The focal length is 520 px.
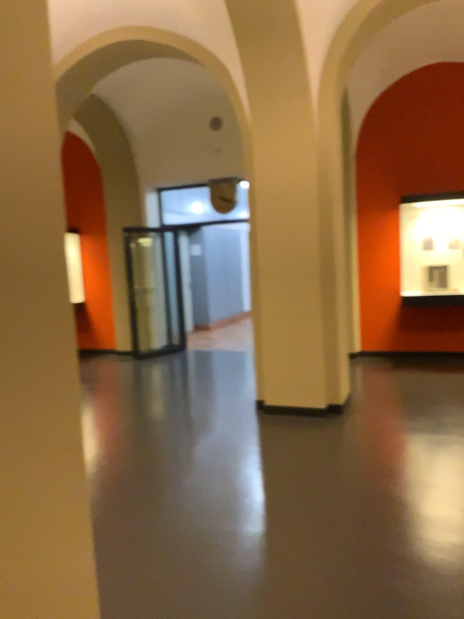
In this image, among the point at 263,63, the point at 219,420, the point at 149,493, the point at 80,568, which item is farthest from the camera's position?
the point at 219,420

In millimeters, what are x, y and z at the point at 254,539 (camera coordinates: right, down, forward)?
(119, 1232, 2723)

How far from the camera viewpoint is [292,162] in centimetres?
452

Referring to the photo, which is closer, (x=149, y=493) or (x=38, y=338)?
(x=38, y=338)

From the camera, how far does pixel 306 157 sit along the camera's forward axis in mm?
4508

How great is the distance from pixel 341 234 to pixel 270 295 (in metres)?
0.81

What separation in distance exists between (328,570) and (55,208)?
7.09ft

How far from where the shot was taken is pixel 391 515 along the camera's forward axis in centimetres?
289

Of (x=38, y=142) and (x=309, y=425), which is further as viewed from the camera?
(x=309, y=425)

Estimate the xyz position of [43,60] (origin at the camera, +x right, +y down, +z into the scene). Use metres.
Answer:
(-0.36, -0.46, 1.00)

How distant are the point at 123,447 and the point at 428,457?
91.2 inches

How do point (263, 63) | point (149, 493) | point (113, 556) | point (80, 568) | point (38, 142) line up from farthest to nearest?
point (263, 63) > point (149, 493) > point (113, 556) > point (80, 568) > point (38, 142)

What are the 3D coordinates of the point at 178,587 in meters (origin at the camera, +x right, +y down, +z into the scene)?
(-0.23, 1.28, 2.35)

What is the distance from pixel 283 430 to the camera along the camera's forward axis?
4.36 meters

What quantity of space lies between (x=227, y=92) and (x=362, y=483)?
3.32m

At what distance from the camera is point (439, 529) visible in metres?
2.72

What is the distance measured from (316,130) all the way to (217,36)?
113cm

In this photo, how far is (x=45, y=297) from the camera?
3.34 ft

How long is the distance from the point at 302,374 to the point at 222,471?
1.45 metres

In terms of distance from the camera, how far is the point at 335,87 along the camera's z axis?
175 inches

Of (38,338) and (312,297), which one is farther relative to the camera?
(312,297)

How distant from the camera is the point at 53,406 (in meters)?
1.03

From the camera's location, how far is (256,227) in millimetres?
4688
